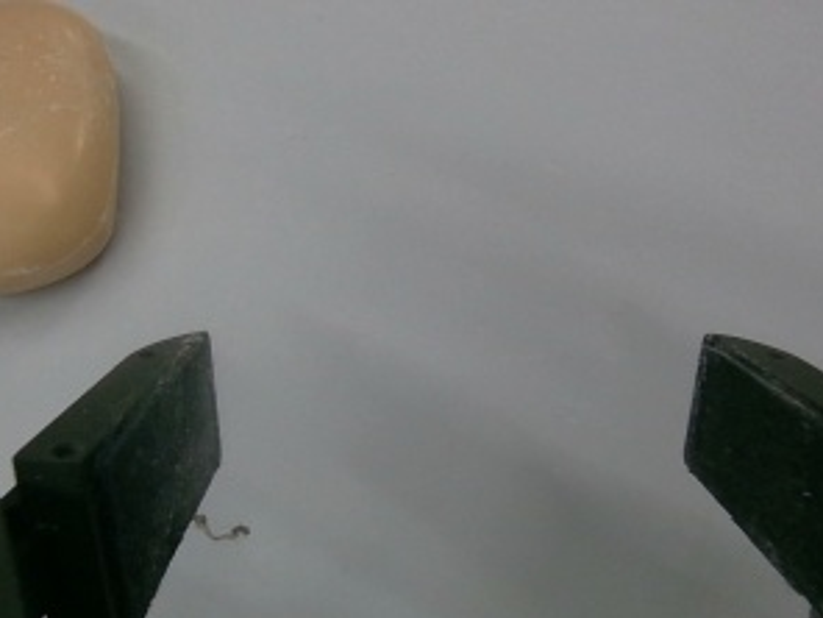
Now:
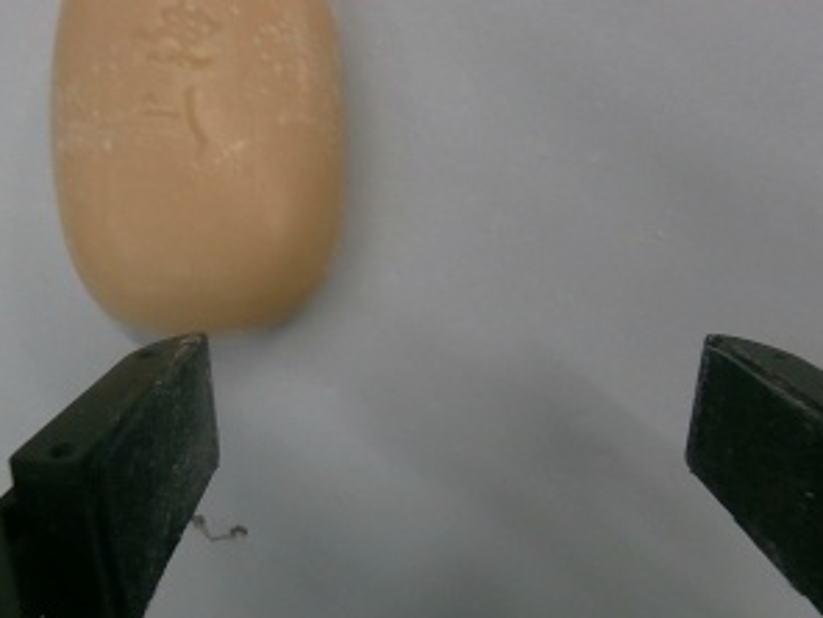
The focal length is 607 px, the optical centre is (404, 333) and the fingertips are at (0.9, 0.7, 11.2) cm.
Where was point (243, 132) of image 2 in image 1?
[19, 116]
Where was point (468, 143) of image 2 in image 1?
[231, 137]
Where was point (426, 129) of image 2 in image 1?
[197, 133]
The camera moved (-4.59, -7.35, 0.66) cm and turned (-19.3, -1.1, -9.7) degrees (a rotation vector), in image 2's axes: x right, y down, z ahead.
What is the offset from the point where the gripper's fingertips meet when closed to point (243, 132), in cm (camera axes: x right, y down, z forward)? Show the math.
Match in image 1: (19, 116)
Lens distortion: small
With the camera's turn undone = (19, 116) rotated by (19.3, 1.1, 9.7) degrees = (19, -235)
Disparity in y = -235 - 132 = -367 px
Pixels from centre = -235 - 333 = -568 px
Depth = (focal length * move down - pixels from centre * move ahead) / disparity = (607 * (-7.35) - (-568) * 0.66) / (-367) = (-4461.45 - (-374.88)) / (-367) = -4086.57 / (-367) = 11.1 cm
Right of the camera = (x - centre x) * depth / focal length = (243 - 404) * 11.1 / 607 = -2.9 cm
Down from the camera = (y - centre y) * depth / focal length = (132 - 333) * 11.1 / 607 = -3.7 cm
Offset = (right, down, depth) - fingertips = (-2.9, -3.7, 11.1) - (0.9, 0.7, 11.2) = (-3.8, -4.4, -0.1) cm
Between the fingers? no
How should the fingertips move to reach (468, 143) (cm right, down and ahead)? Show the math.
Match in image 1: (231, 137)
Lens distortion: small
With the camera's turn undone = (231, 137) rotated by (19.3, 1.1, 9.7) degrees = (272, -158)
Disparity in y = -158 - 143 = -301 px
Pixels from centre = -158 - 333 = -491 px
Depth = (focal length * move down - pixels from centre * move ahead) / disparity = (607 * (-7.35) - (-491) * 0.66) / (-301) = (-4461.45 - (-324.06)) / (-301) = -4137.39 / (-301) = 13.7 cm
Right of the camera = (x - centre x) * depth / focal length = (468 - 404) * 13.7 / 607 = 1.4 cm
Down from the camera = (y - centre y) * depth / focal length = (143 - 333) * 13.7 / 607 = -4.3 cm
Offset = (right, down, depth) - fingertips = (1.4, -4.3, 13.7) - (0.9, 0.7, 11.2) = (0.5, -5.0, 2.5) cm
Between the fingers? no
